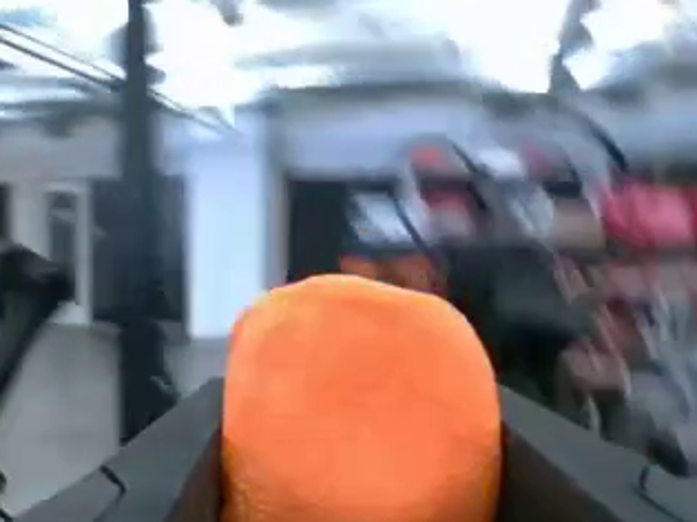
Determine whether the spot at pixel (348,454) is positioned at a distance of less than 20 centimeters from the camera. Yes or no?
Yes.
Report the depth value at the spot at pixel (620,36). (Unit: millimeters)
4202 millimeters.
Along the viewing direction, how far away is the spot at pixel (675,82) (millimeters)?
4161 millimeters.
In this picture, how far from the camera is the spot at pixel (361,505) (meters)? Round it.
0.08 meters.
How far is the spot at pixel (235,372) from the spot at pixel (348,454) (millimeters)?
17 millimeters.
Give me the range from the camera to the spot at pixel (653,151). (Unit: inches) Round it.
164 inches.
